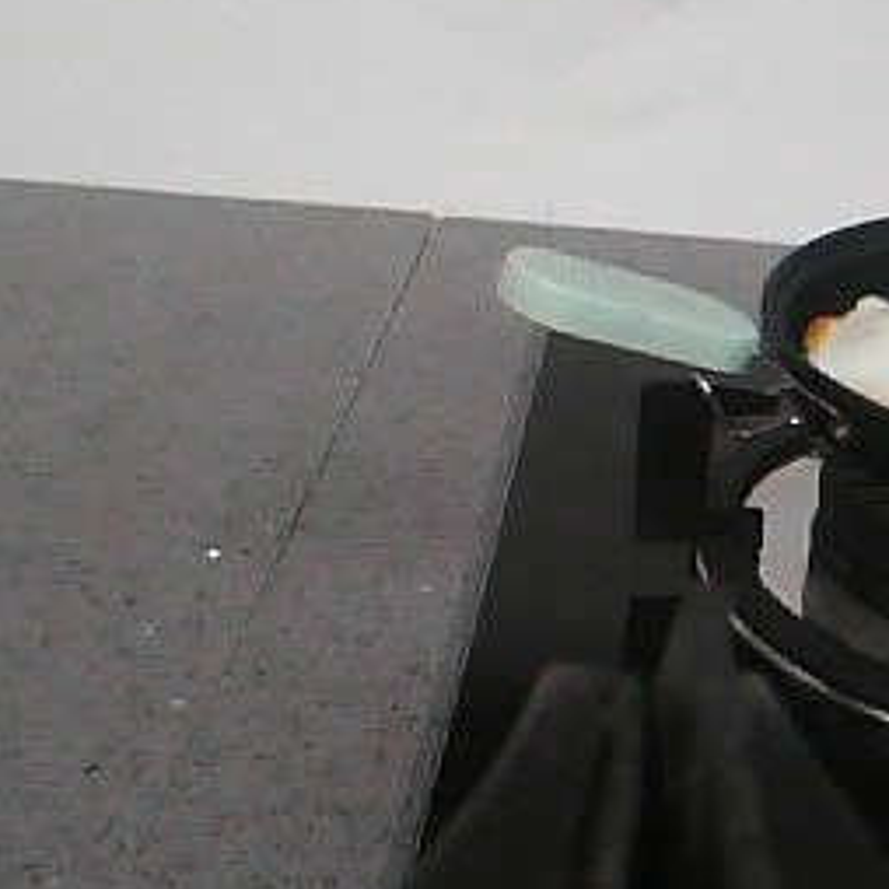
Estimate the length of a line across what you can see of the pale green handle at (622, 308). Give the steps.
Real size ≈ 6.3 cm
Edges: (503, 278), (757, 342)
Size in pixels = √((757 − 503)² + (342 − 278)²) = 262 px
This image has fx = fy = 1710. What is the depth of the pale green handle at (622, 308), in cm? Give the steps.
Distance = focal length × real size ÷ size in pixels = 1710 × 6.3 ÷ 262 = 41.1 cm
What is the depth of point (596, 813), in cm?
9.8
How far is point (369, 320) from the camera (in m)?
0.639
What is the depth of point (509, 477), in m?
0.540
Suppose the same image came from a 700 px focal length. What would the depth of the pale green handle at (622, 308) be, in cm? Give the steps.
Distance = focal length × real size ÷ size in pixels = 700 × 6.3 ÷ 262 = 16.8 cm
